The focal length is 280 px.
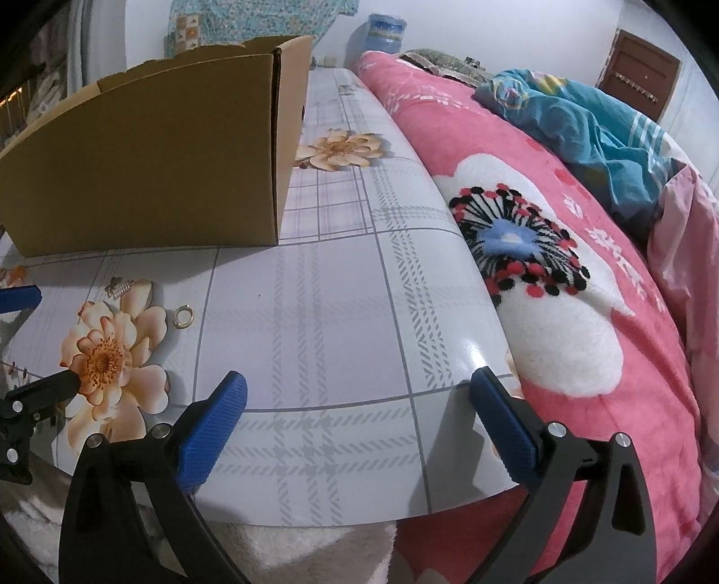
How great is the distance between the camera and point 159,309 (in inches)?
5.01

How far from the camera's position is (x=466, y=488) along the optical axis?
0.285 ft

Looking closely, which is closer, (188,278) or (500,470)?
(500,470)

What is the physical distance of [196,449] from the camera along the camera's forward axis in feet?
0.204

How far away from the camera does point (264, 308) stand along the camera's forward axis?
0.451 ft

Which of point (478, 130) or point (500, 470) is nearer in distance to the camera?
point (500, 470)

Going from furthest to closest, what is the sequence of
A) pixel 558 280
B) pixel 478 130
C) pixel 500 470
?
pixel 478 130 > pixel 558 280 > pixel 500 470

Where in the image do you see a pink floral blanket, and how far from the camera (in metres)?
(561, 314), 0.131 metres

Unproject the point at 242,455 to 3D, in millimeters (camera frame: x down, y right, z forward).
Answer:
(67, -48, 97)

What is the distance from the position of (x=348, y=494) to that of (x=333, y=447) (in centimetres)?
2.1

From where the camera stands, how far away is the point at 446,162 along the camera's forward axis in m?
0.227

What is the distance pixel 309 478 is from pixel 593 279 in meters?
0.216

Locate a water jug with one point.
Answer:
(384, 32)

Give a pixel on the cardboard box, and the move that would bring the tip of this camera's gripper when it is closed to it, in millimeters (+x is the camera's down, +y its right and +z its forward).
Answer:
(148, 152), offset (-107, -102, -37)

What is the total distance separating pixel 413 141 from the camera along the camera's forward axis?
271mm

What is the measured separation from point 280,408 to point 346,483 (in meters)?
0.043

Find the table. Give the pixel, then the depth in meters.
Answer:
[337,314], 0.135 meters

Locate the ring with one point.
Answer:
[184,315]

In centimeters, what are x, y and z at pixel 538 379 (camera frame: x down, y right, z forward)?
(4.4, 9.8, 12.1)

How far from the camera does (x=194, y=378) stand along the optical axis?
112 millimetres

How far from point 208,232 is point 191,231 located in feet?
0.040

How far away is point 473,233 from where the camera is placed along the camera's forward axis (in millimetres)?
183
